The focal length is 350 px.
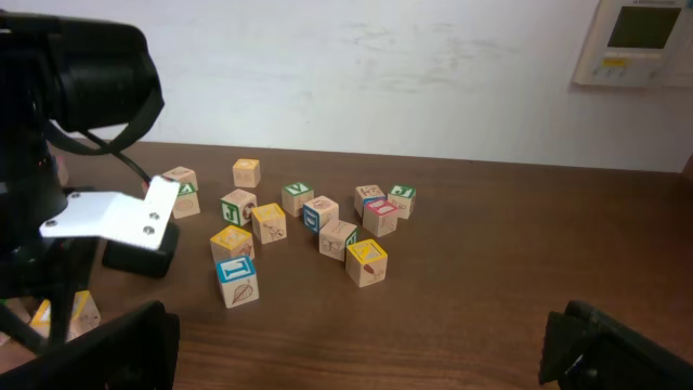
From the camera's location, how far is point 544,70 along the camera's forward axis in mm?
541

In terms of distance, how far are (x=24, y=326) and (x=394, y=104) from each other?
51.5 centimetres

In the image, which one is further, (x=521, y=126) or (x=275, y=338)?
(x=521, y=126)

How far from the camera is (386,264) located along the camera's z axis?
1.103 ft

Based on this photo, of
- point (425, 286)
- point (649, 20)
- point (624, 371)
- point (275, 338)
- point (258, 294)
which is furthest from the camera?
point (649, 20)

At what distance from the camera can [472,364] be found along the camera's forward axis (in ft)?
0.889

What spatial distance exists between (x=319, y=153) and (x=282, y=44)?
7.29 inches

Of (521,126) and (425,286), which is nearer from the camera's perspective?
(425,286)

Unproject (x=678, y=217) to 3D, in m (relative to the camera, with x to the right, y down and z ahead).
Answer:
(0.460, 0.032, 0.479)

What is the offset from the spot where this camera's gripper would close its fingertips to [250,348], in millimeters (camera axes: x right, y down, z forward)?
(-73, 87, 182)

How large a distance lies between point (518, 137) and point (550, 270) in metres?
0.297

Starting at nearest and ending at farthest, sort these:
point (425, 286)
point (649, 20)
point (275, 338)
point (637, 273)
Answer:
1. point (275, 338)
2. point (425, 286)
3. point (637, 273)
4. point (649, 20)

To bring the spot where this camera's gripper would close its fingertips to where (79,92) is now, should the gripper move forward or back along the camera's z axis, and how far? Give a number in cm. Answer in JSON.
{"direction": "forward", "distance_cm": 12.1}

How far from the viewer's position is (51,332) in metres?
0.249

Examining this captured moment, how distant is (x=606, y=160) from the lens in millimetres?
609

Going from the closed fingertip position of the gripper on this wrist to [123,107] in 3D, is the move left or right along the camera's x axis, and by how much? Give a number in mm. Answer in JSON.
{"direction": "left", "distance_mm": 150}

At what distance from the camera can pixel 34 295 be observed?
223 millimetres

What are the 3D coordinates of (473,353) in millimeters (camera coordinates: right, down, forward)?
(104, 128, 280)

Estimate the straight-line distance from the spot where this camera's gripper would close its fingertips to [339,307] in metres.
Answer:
0.231

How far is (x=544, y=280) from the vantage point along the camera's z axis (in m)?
0.358

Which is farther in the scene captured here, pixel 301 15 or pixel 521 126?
pixel 521 126

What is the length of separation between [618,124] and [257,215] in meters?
0.597

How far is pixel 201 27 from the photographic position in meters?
0.537

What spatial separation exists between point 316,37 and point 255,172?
23.0 centimetres

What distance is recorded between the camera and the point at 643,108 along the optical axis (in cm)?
56.0

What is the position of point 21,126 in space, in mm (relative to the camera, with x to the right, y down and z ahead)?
(-190, -40, 205)

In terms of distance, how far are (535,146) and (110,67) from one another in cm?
61.2
